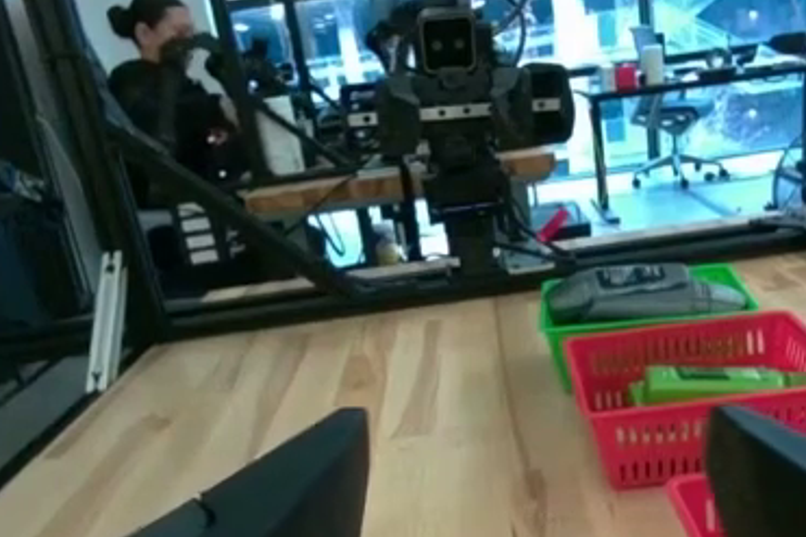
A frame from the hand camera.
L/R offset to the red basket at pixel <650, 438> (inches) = right by 3.1
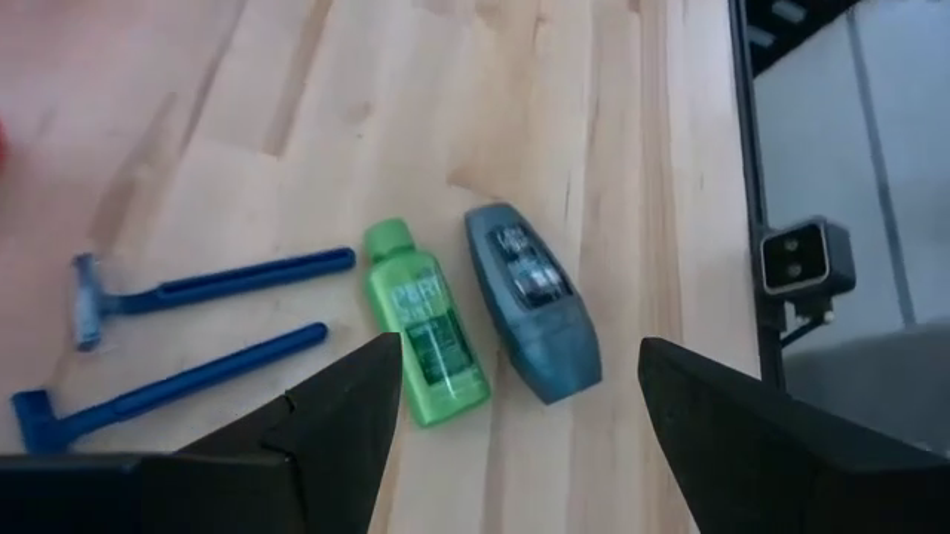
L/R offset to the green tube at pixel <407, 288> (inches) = left by 1.7
